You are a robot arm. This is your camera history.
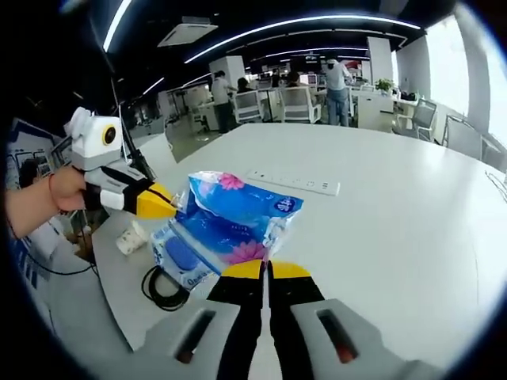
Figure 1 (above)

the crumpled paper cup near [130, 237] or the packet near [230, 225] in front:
the packet
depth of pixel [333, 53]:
1.8 metres
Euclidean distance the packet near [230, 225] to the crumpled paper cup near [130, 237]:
0.4 metres
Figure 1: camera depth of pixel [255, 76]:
3.1 metres
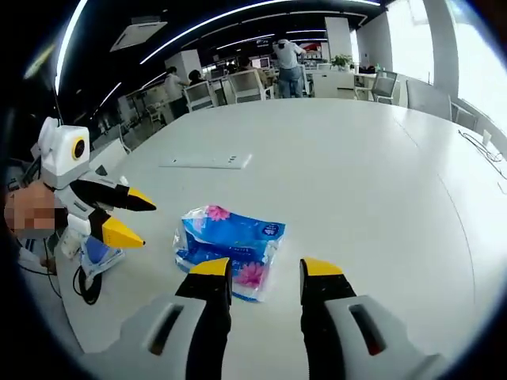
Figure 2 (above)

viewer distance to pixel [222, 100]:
3.3 metres
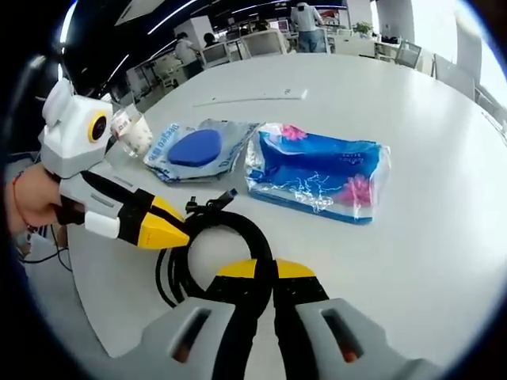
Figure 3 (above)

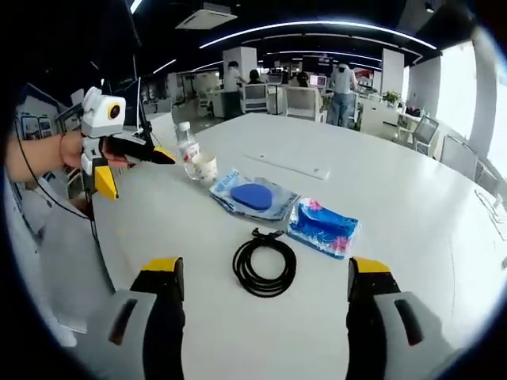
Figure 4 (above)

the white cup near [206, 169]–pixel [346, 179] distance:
0.4 metres
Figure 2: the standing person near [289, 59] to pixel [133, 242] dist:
2.6 metres
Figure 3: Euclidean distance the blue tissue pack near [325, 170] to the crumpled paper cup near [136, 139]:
0.3 metres
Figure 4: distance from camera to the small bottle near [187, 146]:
0.4 metres
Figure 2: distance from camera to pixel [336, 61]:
2.3 metres
